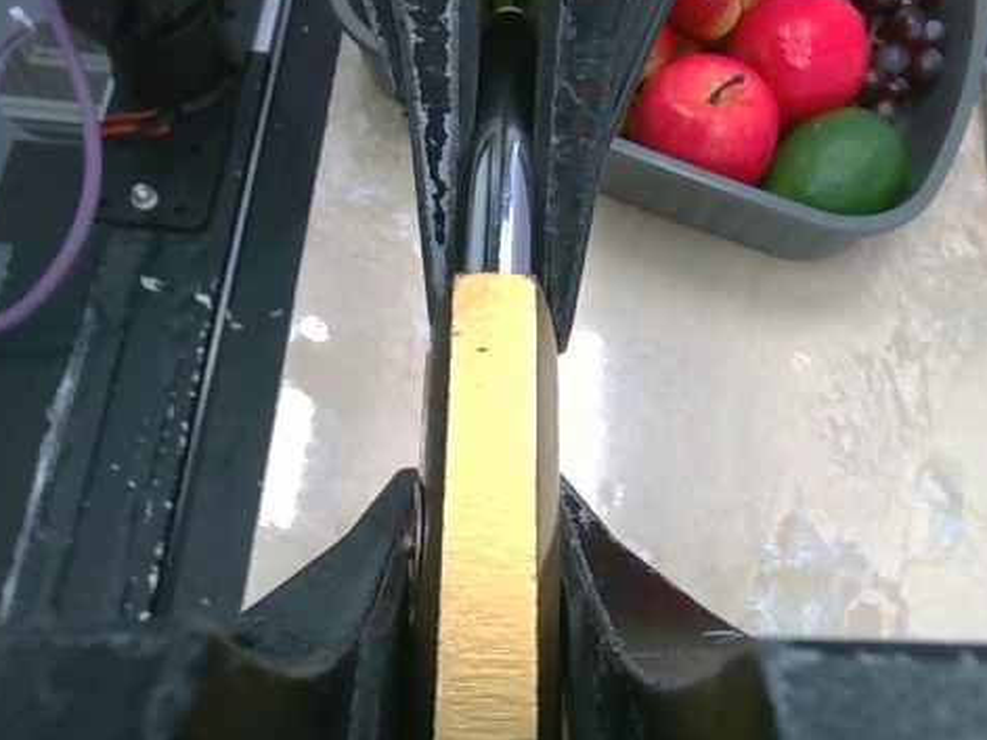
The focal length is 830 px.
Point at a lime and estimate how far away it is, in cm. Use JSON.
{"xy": [841, 164], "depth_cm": 42.2}
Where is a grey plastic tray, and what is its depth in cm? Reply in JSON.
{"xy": [738, 212], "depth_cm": 42.9}
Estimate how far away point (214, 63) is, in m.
0.451
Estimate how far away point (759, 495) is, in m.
0.416
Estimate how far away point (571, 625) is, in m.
0.087
